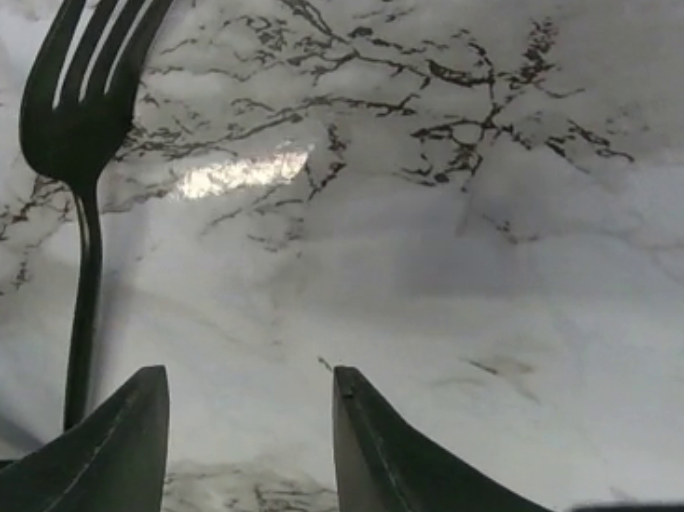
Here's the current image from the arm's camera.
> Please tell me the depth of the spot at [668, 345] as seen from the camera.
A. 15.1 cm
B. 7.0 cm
A
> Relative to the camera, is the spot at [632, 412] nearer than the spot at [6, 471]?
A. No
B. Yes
A
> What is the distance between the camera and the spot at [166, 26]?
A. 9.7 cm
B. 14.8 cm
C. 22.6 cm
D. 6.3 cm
B
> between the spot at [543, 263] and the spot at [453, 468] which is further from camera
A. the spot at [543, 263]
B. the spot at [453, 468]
A
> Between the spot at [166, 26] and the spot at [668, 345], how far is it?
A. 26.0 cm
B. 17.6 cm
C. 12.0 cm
C
